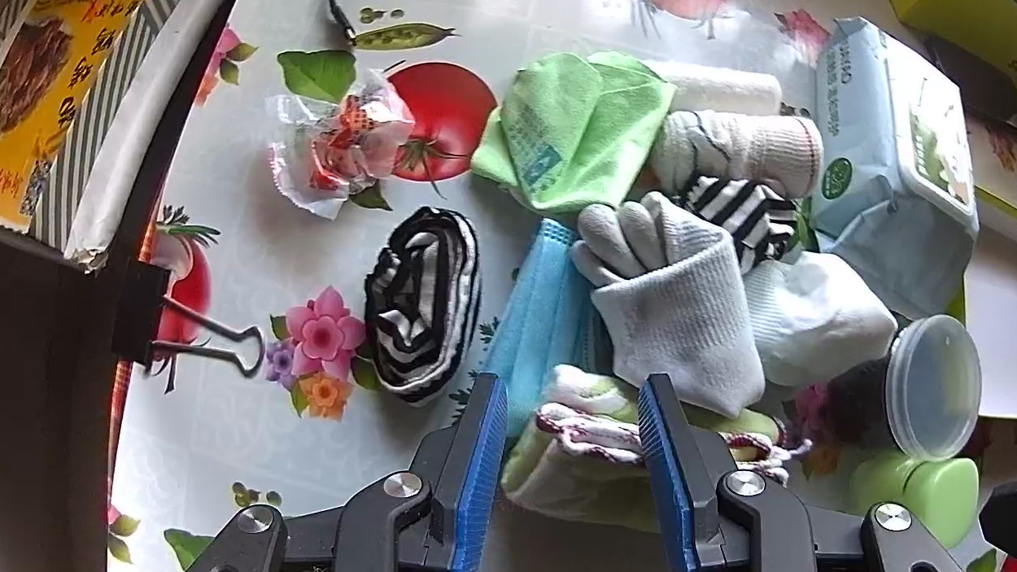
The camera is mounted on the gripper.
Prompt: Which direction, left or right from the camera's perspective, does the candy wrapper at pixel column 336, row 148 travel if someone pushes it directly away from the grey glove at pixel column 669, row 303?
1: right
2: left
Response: 2

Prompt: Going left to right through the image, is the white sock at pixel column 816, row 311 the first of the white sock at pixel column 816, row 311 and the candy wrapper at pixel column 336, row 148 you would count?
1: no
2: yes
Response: 1

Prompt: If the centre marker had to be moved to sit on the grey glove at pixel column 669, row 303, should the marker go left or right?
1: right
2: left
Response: 1

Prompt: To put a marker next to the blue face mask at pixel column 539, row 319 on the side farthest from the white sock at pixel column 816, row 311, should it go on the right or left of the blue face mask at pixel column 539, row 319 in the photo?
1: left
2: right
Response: 1

